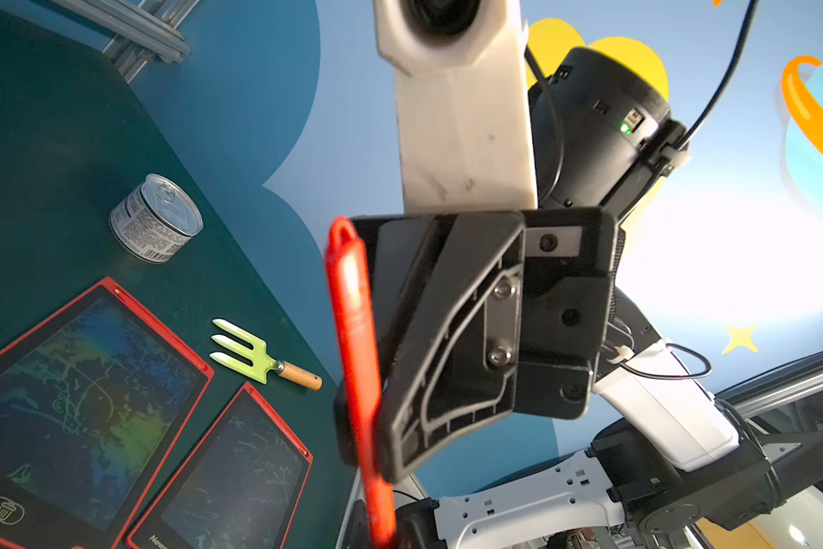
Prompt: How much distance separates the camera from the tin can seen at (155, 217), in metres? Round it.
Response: About 0.38 metres

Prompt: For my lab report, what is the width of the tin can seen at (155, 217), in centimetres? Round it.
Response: About 9 centimetres

